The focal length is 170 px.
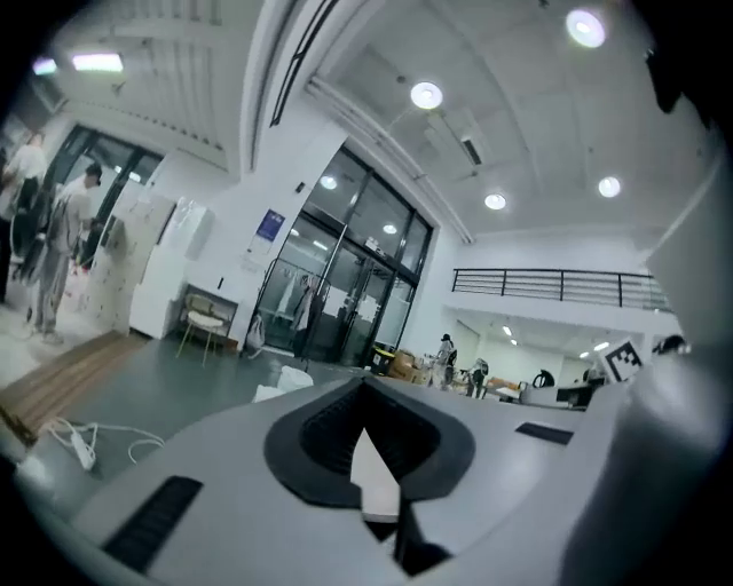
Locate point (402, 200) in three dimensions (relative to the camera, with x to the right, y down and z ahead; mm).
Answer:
(966, -2294, 3937)

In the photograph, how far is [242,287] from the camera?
2.038m

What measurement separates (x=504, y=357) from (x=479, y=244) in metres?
4.206

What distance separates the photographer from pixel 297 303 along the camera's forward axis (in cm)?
235.3

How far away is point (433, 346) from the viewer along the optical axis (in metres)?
4.519

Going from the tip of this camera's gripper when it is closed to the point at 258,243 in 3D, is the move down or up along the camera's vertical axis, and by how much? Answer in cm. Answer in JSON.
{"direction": "up", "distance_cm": 74.0}

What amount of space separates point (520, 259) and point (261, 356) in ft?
18.854

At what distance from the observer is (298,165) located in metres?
2.268

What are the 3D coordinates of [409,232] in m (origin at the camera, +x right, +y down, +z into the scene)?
(1.166, -1.535, 4.188)

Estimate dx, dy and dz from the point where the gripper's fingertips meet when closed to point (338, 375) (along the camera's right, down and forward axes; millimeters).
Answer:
(-423, 1319, 2565)

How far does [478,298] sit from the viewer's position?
3968mm

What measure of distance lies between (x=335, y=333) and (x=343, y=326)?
0.203 m

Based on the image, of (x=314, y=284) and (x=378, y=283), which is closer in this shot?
(x=314, y=284)

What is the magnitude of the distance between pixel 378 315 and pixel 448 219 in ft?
10.653

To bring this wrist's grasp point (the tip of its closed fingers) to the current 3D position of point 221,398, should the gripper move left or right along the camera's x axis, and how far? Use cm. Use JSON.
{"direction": "left", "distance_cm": 113.8}

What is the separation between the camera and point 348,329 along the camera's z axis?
10.819 feet

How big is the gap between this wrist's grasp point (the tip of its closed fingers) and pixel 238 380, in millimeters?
1975

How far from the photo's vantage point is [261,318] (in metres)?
2.382

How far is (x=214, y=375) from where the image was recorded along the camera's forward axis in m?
1.236

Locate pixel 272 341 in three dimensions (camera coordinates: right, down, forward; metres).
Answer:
(-1.449, 0.772, 2.499)

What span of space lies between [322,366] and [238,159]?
323.8 cm

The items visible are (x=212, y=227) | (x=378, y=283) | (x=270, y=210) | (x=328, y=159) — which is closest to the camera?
(x=212, y=227)

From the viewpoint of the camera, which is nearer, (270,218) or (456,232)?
(270,218)

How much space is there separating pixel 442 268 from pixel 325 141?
158.68 inches

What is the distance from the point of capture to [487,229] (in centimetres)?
424.5

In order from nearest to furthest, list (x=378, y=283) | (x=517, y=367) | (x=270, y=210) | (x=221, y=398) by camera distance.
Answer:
(x=221, y=398)
(x=270, y=210)
(x=378, y=283)
(x=517, y=367)
